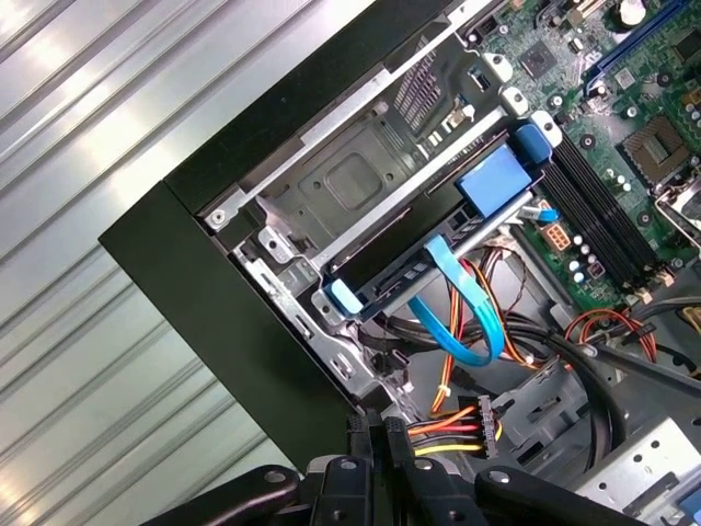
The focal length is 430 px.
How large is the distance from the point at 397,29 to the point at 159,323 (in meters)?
0.290

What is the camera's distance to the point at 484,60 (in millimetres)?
186

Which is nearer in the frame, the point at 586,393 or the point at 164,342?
the point at 586,393

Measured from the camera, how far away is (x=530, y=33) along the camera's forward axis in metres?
0.328

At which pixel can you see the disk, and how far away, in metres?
[400,277], 0.199 metres

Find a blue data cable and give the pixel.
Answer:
(485, 316)

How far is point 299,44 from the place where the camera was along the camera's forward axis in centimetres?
34.0

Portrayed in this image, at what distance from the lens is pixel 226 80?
0.341m

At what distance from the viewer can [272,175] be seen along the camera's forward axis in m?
0.178

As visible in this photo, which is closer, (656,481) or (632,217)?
(656,481)

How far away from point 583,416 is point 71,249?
437 mm

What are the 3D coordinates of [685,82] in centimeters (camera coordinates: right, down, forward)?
(26.1, -14.5, 33.5)

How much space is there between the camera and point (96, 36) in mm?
334

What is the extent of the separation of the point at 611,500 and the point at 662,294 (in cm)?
22.6

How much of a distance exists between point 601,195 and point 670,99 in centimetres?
9.5

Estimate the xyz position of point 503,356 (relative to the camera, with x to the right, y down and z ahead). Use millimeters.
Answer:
(117, 68, 332)

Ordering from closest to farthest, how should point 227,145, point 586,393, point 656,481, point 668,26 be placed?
point 227,145
point 656,481
point 586,393
point 668,26

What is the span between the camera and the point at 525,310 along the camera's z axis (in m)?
0.354

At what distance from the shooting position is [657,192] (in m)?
0.338
